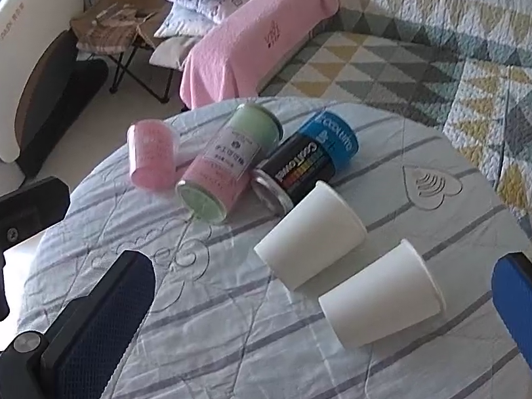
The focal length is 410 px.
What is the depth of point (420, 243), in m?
0.39
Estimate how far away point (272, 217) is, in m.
0.44
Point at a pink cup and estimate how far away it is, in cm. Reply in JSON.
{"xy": [153, 153], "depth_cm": 45.1}
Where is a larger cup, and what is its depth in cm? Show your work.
Location: (312, 237)
Endpoints: (276, 277), (348, 205)
Size in the image = √((348 - 276)² + (277 - 205)²) = 102 px
Actual size ≈ 9.1 cm
Distance = focal length × actual size / size in the image = 410 × 9.1 / 102 = 36.6 cm
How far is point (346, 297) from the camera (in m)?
0.31
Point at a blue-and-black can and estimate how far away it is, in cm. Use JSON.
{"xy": [306, 162], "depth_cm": 41.5}
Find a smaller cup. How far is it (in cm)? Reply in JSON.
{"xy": [384, 303], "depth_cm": 30.0}
